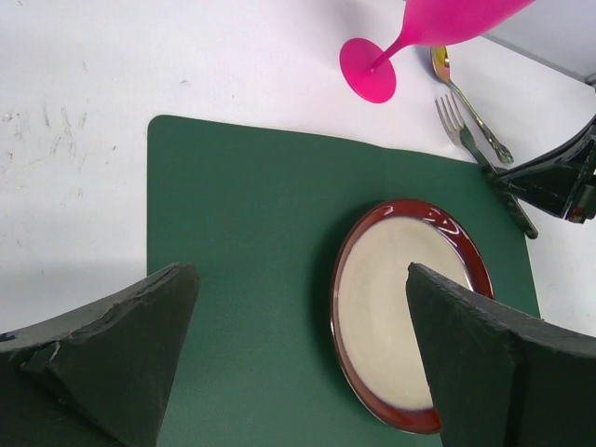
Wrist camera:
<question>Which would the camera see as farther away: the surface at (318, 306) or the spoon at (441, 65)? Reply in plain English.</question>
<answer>The spoon at (441, 65) is more distant.</answer>
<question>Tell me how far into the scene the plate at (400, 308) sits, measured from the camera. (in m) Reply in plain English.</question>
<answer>It's about 0.327 m away.</answer>
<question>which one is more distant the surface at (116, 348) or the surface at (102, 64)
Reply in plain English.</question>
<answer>The surface at (102, 64) is further away.</answer>
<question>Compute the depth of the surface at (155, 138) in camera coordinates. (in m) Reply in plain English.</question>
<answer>It's 0.264 m away.</answer>
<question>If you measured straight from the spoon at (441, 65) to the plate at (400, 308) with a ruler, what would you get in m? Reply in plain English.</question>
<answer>Best guess: 0.300 m.</answer>
